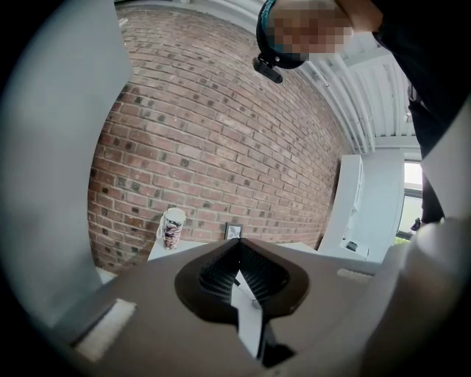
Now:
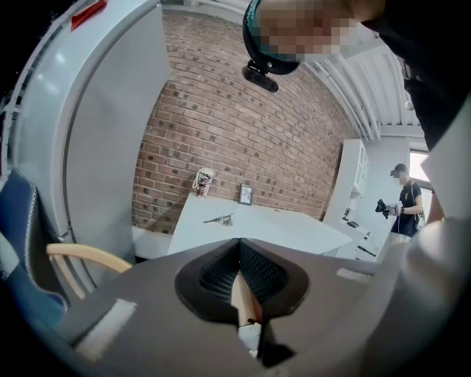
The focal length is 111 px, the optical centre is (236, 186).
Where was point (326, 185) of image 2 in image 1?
[324, 207]
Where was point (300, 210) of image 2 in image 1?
[297, 239]
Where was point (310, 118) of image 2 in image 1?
[309, 133]
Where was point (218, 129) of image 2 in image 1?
[193, 149]
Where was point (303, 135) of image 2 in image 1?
[302, 154]
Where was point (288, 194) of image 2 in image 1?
[284, 225]
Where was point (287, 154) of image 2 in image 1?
[284, 178]
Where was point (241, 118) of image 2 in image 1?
[227, 133]
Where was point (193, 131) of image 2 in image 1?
[158, 153]
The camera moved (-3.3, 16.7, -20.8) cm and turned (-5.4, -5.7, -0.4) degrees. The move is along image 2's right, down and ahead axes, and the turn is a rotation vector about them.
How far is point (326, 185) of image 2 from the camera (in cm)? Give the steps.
Match in image 1: (324, 207)
Lens distortion: too large to triangulate
Depth ≈ 124.1 cm
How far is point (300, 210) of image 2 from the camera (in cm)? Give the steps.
Match in image 1: (297, 239)
Lens distortion: too large to triangulate
Depth ≈ 114.6 cm
